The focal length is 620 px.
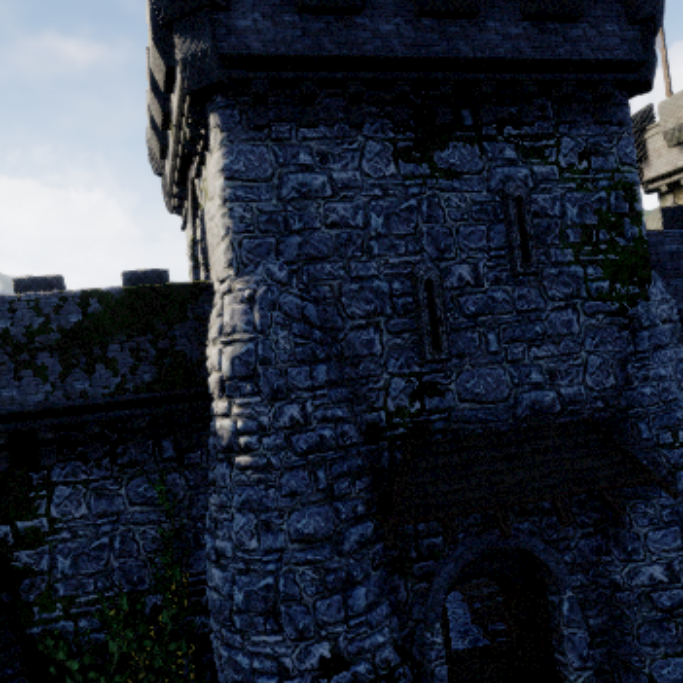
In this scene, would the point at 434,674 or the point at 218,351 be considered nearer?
the point at 218,351

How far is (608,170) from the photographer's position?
14.7m

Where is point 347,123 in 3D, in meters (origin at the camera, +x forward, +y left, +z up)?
(12.83, -0.09, 4.55)

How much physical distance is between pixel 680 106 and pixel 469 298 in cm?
1714

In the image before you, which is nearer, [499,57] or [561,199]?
[499,57]

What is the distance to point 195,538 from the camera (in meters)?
14.6

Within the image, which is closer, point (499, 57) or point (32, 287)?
point (499, 57)

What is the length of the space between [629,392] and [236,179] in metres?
9.81

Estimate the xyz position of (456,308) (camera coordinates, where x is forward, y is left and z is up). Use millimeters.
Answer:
(13402, -2384, 729)

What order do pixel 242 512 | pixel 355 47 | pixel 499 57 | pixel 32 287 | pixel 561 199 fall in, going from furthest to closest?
pixel 32 287 > pixel 561 199 > pixel 499 57 > pixel 355 47 > pixel 242 512

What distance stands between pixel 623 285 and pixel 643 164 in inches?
608

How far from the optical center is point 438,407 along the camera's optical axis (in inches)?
519

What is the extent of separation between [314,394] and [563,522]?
548cm

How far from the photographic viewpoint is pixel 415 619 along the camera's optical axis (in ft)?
42.1

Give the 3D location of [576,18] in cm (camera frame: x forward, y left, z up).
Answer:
(1384, -511, 710)

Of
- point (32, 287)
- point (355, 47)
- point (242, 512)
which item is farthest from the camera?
point (32, 287)

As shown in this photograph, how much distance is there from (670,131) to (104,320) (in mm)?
22924

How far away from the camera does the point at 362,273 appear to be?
12796 millimetres

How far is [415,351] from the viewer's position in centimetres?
1307

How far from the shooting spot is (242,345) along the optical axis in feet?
37.7

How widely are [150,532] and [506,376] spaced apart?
28.8ft

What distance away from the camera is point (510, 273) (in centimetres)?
1383

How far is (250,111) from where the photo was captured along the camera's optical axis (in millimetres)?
12207
